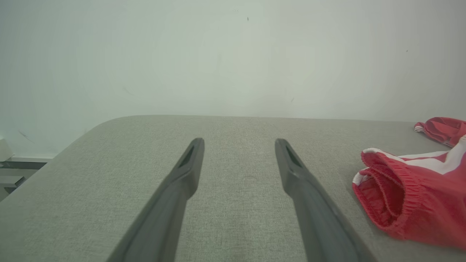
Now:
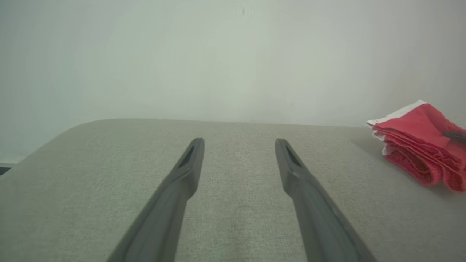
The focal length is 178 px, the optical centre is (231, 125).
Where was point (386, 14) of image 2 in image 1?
[379, 14]
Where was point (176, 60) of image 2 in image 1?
[188, 63]
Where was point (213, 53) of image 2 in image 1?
[221, 56]
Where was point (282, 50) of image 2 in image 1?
[283, 51]
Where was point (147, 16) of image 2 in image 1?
[163, 25]
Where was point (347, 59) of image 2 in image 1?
[344, 57]
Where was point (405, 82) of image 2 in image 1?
[401, 76]
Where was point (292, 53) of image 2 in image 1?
[292, 53]
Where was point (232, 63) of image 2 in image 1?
[238, 64]
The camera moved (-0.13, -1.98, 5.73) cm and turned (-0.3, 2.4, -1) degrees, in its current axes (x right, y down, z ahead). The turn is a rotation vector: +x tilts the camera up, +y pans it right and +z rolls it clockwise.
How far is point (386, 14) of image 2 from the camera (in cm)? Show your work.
Same point in image 1: (379, 14)
Lens distortion: too large to triangulate
Depth ≈ 47.7 cm
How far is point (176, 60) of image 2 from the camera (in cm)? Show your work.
Same point in image 1: (188, 63)
Lens distortion: small
Without the rotation = (188, 63) rotated by (0.3, -2.4, 1) degrees = (181, 60)
Parallax in x = 181 − 176 = 5 px, too small to triangulate
Depth ≈ 49.6 cm
